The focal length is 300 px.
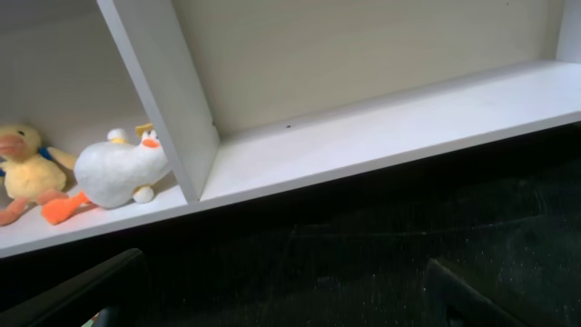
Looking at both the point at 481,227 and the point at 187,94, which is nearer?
the point at 481,227

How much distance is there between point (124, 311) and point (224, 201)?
0.776 ft

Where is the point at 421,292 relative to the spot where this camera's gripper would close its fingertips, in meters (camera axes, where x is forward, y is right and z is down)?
(0.168, 0.120, 0.083)

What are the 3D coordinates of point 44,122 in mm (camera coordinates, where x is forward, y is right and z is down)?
(427, -353, -64)

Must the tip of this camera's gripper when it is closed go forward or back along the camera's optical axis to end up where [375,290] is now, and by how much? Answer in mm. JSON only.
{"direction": "forward", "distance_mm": 181}

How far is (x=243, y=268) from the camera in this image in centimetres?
34.3

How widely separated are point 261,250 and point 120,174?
0.18 metres

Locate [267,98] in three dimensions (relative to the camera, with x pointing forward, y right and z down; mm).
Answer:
(474, -34, -108)

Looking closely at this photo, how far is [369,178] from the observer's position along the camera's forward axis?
445mm

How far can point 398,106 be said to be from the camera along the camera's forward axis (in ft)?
1.43

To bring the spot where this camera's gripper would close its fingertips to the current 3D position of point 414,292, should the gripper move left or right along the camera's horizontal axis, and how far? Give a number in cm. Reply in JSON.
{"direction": "right", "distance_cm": 11.4}

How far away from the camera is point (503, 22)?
0.46 m

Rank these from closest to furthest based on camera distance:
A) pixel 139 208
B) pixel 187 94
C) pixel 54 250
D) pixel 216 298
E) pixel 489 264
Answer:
pixel 489 264 < pixel 216 298 < pixel 139 208 < pixel 187 94 < pixel 54 250

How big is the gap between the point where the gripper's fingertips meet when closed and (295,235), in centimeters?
27.8

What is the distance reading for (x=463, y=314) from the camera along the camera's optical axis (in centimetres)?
7.8

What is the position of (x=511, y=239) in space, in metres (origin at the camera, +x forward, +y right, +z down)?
(0.294, 0.222, 0.073)

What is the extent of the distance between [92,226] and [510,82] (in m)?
0.57

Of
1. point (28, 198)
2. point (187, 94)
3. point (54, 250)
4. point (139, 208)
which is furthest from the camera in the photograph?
point (54, 250)

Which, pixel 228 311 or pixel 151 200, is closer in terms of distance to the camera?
pixel 228 311

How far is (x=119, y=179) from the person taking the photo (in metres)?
0.32

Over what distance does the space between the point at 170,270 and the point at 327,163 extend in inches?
9.23

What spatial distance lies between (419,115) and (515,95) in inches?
4.72

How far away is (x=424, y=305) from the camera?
0.838ft

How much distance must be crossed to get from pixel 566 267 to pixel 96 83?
22.42 inches

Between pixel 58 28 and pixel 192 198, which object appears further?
pixel 58 28

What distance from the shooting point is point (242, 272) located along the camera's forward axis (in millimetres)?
338

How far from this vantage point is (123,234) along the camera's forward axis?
1.514ft
